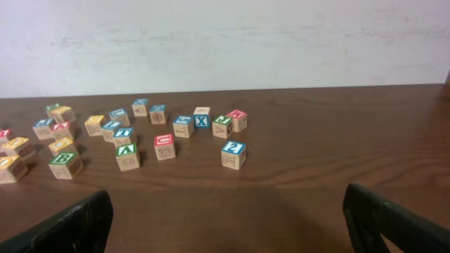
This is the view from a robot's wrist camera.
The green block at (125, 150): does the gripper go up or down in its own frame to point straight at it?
down
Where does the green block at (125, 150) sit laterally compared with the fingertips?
155 mm left
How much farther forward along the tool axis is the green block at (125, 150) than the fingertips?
roughly 237 mm
